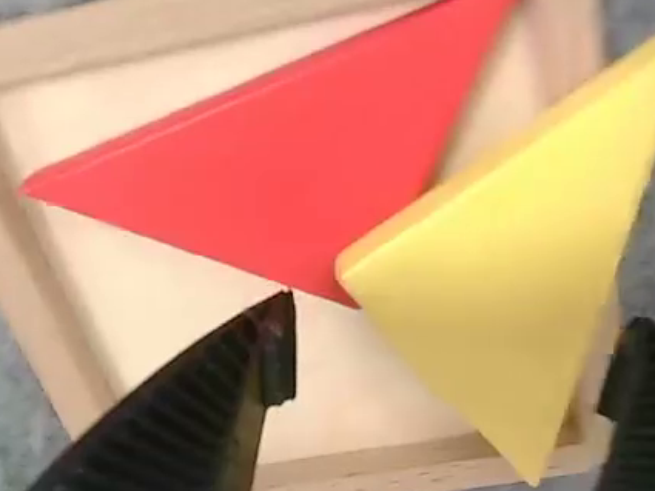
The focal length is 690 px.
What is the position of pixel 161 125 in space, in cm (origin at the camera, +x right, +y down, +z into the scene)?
(-2.9, -2.1, 12.3)

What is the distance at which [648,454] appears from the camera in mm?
89

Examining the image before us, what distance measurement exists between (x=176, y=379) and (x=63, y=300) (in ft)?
0.18

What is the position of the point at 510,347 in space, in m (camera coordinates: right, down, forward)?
(0.033, 0.019, 0.127)

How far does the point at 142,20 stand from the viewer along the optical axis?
0.11 m

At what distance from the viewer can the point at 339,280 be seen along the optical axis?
12.4 centimetres

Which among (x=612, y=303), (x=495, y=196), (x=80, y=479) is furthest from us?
(x=612, y=303)

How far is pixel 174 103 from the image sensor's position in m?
0.13

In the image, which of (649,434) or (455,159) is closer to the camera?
(649,434)

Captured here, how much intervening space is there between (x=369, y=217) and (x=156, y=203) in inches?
1.52

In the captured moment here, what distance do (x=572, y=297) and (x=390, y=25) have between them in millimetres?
57

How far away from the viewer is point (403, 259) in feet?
0.39

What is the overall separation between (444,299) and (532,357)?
0.83 inches

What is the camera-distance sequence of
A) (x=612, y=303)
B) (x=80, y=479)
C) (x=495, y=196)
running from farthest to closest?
(x=612, y=303)
(x=495, y=196)
(x=80, y=479)

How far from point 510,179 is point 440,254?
0.02 metres

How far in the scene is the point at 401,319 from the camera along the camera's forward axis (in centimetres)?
12.4

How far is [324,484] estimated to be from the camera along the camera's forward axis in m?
0.17

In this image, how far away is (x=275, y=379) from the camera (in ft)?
0.37

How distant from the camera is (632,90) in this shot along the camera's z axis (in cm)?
10.5

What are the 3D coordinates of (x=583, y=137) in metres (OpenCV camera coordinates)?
(0.041, -0.017, 0.109)

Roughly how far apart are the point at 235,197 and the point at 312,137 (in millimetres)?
18

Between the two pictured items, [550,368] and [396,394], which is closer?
[550,368]

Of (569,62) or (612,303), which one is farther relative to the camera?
(612,303)
